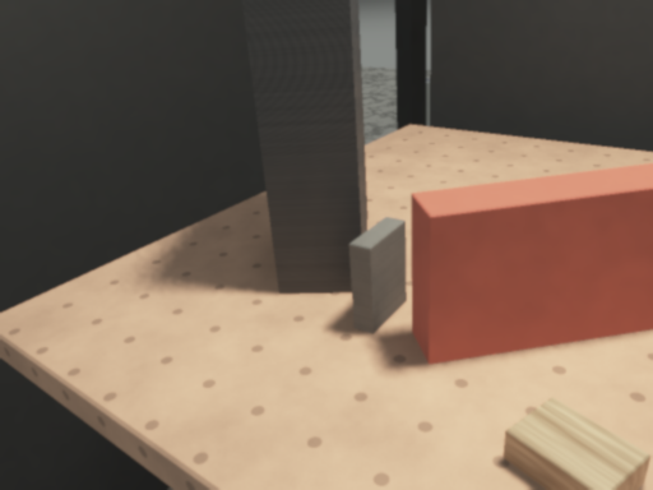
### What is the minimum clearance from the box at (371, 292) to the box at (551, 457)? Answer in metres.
About 0.130 m

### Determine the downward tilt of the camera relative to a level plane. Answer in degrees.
About 26°

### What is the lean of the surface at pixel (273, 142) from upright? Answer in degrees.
About 0°

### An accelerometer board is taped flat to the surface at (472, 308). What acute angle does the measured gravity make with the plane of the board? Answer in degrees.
About 0°

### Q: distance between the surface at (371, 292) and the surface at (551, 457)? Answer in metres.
About 0.157 m

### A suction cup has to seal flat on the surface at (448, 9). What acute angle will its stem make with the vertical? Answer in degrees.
About 90°

